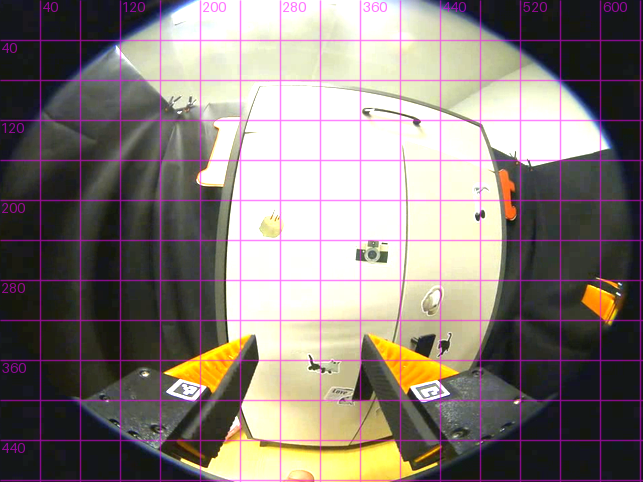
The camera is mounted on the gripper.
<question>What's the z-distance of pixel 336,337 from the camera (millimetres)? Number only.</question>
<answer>277</answer>
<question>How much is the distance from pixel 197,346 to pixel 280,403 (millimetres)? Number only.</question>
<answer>498</answer>
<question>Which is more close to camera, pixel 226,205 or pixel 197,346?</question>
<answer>pixel 226,205</answer>
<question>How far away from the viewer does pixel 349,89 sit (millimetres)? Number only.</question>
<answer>320</answer>
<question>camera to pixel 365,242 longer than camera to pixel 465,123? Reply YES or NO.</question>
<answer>NO</answer>
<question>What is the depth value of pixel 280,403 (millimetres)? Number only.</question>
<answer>269</answer>
